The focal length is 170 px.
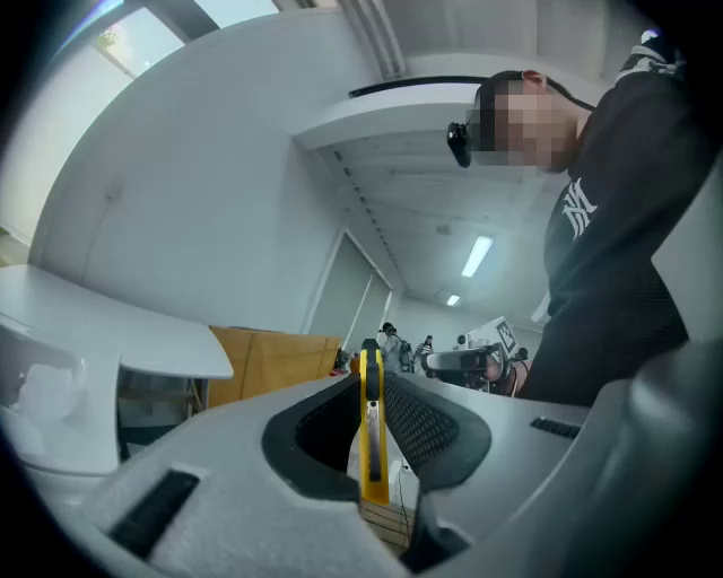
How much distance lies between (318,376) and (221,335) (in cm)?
151.2

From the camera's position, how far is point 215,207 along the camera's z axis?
878mm

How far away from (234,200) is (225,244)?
332 mm

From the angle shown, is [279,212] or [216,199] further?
[279,212]

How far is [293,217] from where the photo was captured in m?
1.555

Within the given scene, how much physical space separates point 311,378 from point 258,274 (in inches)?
59.77

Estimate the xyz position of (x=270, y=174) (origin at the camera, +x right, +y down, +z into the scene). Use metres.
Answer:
(-0.777, -0.983, 1.192)

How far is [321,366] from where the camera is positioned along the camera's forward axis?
2231 mm

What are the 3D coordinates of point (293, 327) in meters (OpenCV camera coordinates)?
(-0.770, 0.437, 1.817)

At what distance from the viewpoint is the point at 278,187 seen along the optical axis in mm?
1310

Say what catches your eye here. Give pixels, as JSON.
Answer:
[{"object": "yellow utility knife", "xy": [371, 434]}]

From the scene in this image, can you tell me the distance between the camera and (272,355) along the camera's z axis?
1484 mm

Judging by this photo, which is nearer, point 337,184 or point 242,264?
point 242,264

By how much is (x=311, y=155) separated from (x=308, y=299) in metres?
1.640

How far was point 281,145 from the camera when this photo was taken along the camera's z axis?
1165 mm

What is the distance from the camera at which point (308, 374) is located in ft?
6.604

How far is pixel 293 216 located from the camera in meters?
1.553

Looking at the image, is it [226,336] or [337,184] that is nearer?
[226,336]
